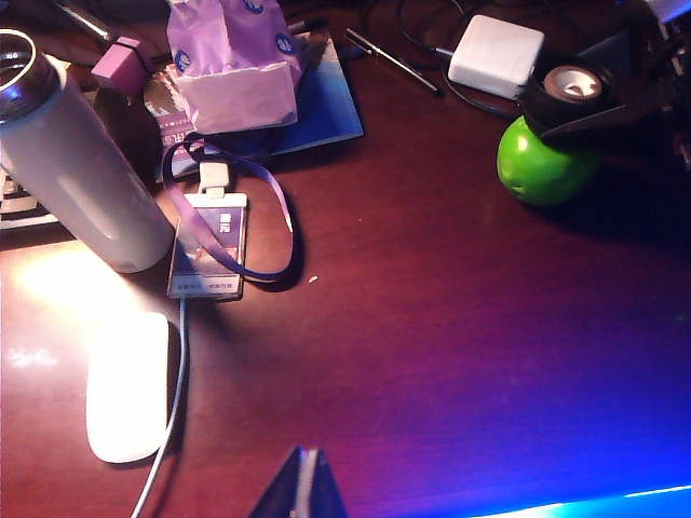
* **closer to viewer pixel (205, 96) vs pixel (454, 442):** pixel (454, 442)
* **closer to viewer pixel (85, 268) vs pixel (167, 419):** pixel (167, 419)
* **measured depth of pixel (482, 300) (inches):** 15.9
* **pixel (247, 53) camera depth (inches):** 16.9
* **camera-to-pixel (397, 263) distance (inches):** 16.7
